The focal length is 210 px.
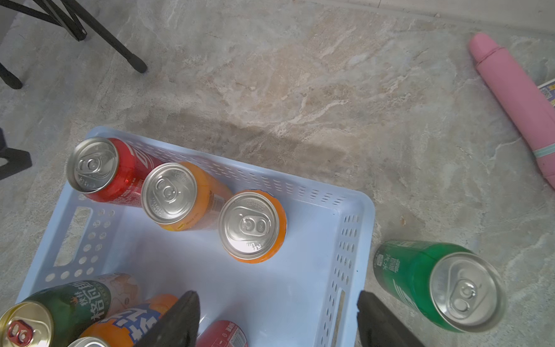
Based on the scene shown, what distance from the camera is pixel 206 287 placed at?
28.3cm

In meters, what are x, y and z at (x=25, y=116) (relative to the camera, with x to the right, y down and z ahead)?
(-0.451, -0.095, 0.381)

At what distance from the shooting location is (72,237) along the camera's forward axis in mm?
322

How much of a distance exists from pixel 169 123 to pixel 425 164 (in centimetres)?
39.2

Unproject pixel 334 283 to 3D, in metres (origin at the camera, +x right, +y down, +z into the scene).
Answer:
(0.067, 0.121, 0.246)

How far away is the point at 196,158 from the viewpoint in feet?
0.808

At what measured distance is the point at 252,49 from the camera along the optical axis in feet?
1.205

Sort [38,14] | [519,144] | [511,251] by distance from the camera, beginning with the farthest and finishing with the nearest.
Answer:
[38,14] → [519,144] → [511,251]

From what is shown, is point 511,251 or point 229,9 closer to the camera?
point 511,251

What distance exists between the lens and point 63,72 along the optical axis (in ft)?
1.301

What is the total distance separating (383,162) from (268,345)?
0.272 meters

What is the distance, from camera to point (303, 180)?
0.223m

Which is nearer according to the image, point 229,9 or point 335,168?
point 335,168

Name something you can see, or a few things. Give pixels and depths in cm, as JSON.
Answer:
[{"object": "shallow light-blue perforated plastic basket", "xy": [354, 205], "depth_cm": 23.1}, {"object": "plain green can", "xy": [442, 283], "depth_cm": 16.4}]

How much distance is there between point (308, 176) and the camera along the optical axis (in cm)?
30.7

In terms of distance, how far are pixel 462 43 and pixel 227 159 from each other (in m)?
0.391

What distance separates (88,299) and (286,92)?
13.57 inches

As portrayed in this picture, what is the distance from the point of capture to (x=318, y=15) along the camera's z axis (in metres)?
0.370
